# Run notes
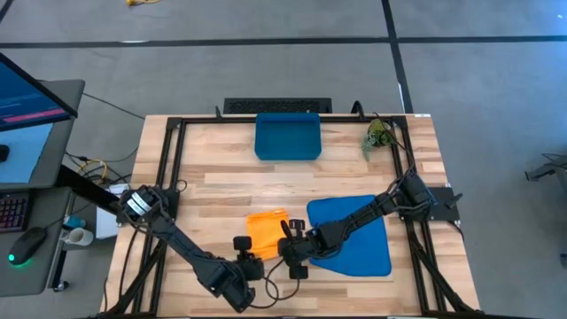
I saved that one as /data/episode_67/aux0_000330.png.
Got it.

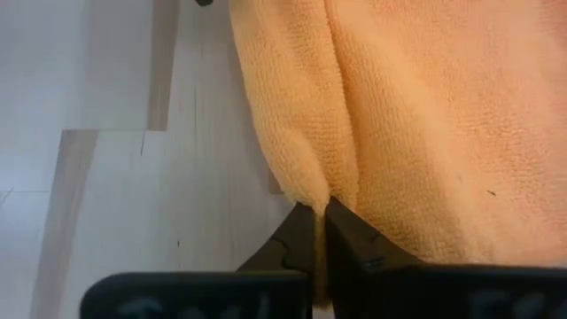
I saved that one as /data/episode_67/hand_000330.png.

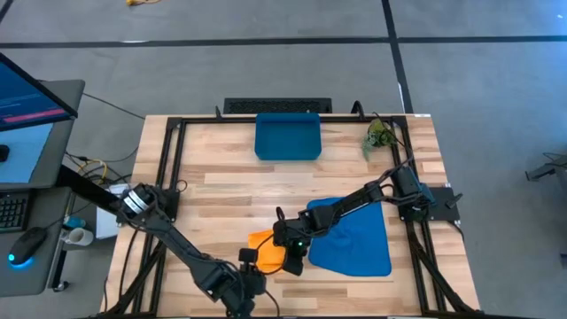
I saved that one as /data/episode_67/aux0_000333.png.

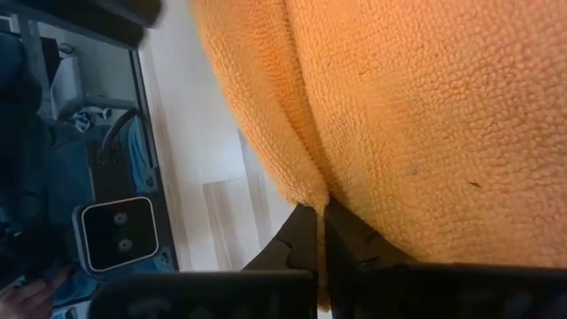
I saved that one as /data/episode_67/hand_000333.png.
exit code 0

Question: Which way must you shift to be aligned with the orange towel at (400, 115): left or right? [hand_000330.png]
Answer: right

